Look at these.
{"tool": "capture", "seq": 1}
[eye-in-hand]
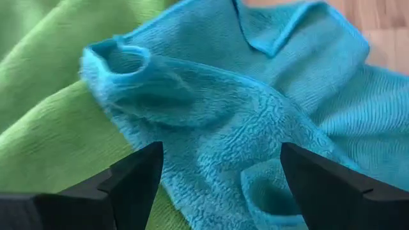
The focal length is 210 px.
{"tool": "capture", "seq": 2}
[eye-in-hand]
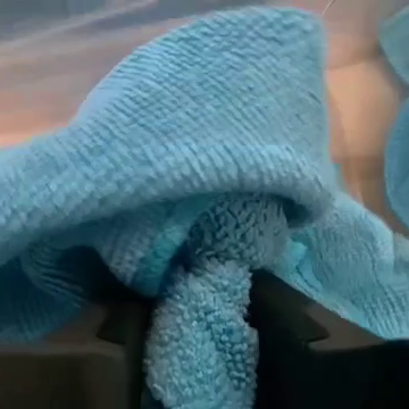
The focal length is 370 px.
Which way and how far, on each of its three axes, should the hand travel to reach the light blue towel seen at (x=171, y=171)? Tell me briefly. It needs 0.3 inches to the left, 1.4 inches up and 0.9 inches back.
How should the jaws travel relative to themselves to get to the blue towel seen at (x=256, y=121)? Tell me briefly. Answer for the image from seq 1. Go 0.8 inches to the right, 0.3 inches up and 1.0 inches forward.
